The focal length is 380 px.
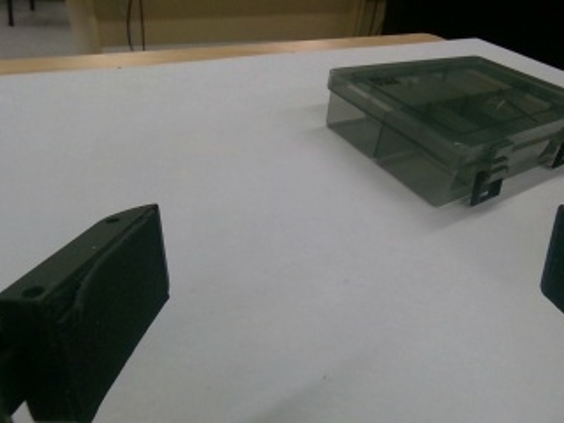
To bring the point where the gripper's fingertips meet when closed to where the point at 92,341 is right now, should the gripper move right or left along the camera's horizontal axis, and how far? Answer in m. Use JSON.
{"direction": "left", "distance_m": 0.051}

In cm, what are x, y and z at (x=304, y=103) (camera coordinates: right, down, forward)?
(2.1, -10.0, 35.1)

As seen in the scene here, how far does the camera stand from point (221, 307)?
171mm

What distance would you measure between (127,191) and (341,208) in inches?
4.96

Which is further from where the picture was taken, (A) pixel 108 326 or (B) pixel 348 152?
(B) pixel 348 152

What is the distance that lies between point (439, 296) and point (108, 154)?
0.219 metres

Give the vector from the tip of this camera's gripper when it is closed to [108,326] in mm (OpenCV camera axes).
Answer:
(-50, 14, -42)

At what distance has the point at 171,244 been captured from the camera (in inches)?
7.82

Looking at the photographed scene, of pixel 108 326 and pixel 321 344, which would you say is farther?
pixel 321 344

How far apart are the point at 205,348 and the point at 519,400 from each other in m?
0.128

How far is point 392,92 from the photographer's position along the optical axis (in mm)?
276

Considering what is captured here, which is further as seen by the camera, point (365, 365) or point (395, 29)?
point (395, 29)

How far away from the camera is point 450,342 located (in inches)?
6.50

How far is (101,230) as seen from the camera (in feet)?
0.260

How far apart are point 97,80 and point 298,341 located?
0.298 metres

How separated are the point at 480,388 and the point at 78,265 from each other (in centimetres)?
15.5

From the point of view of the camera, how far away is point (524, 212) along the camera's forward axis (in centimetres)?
24.9

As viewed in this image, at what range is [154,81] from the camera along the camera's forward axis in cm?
35.4

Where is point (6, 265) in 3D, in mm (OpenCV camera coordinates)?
(-122, 24, 179)

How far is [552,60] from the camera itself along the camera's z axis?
3.450ft

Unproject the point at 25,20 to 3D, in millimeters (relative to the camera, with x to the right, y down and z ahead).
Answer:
(-1661, -1246, 2603)

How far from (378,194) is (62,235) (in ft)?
0.594

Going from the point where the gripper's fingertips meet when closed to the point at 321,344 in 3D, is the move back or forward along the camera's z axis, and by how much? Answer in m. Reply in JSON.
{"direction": "forward", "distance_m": 0.049}

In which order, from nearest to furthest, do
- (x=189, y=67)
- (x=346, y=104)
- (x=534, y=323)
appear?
1. (x=534, y=323)
2. (x=346, y=104)
3. (x=189, y=67)

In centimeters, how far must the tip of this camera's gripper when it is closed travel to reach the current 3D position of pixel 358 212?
12.5

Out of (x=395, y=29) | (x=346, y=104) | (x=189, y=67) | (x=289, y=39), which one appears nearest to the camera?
(x=346, y=104)

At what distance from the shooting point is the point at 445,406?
14.2 cm
